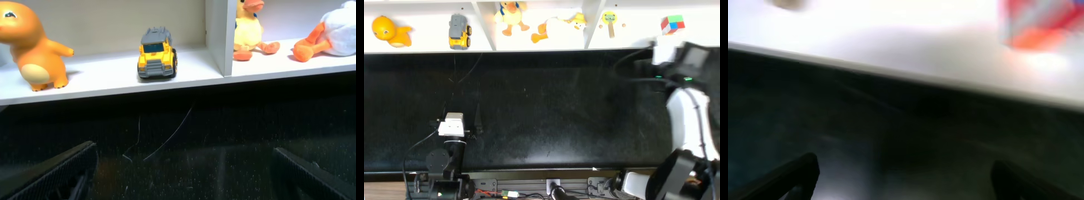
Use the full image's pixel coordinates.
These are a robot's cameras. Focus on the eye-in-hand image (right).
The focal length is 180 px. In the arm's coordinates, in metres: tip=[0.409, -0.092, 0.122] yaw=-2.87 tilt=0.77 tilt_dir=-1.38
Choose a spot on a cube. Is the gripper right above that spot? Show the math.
Cube: pixel (1039, 25)
Going straight down, the gripper lands at: (898, 154)
Error right in the picture ~ 0.127 m
Error up in the picture ~ 0.121 m
Picture right, in the arm's axes = (cos(yaw), sin(yaw)) = (cos(-2.87), sin(-2.87)) = (-0.963, -0.268)
Picture up, in the arm's axes = (-sin(yaw), cos(yaw)) = (0.268, -0.963)
Move = error right * picture right + error up * picture up = 0.127 * (-0.963, -0.268) + 0.121 * (0.268, -0.963) = (-0.090, -0.151) m
New position = tip + move = (0.409, -0.092) + (-0.090, -0.151) = (0.319, -0.243) m
Length of the move = sqrt((-0.090)**2 + (-0.151)**2) = 0.176 m
Lined up (within 0.02 m)? 0.176 >= 0.02, so no
